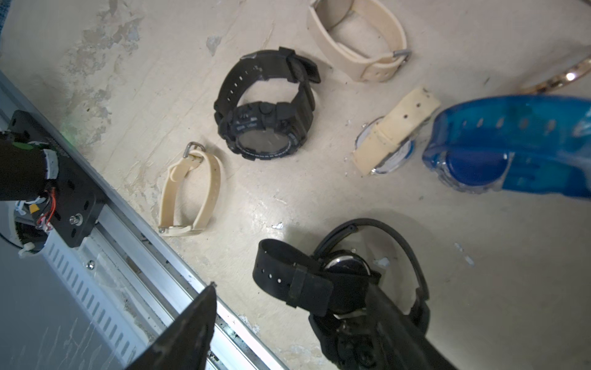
pre-approach end effector alignment for the black watch at (263, 130) (cm): left 2, up 6
gripper advance to level with the black watch at (263, 130) (cm): 7
